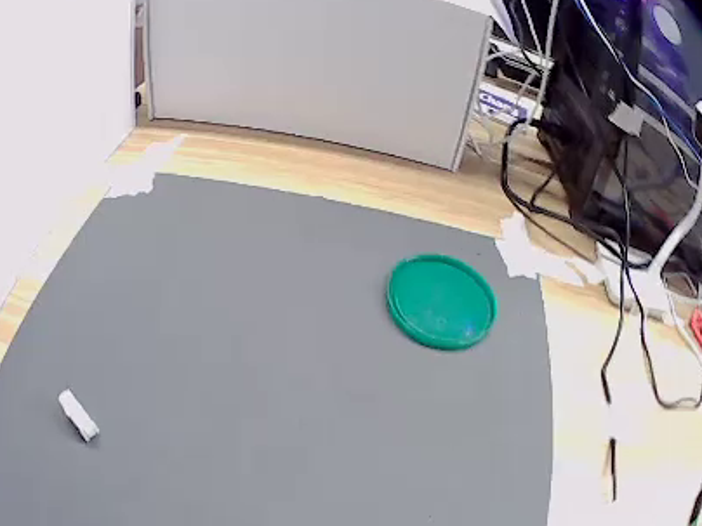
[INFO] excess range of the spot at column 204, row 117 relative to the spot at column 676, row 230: 0.11 meters
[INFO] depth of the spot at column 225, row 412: 0.28 meters
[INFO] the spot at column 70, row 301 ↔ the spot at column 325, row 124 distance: 0.30 meters
